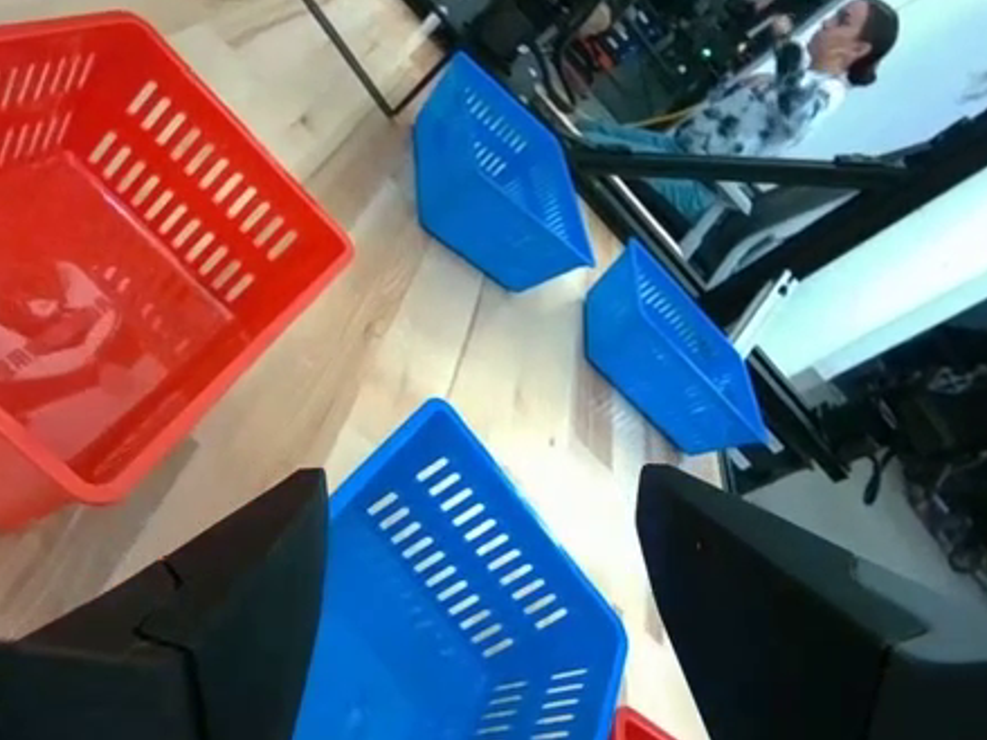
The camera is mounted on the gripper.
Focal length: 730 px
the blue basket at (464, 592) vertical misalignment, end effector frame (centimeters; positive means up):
-11.8
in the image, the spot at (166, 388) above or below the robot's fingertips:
above
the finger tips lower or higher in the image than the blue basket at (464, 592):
higher
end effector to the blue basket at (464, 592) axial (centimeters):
13.7
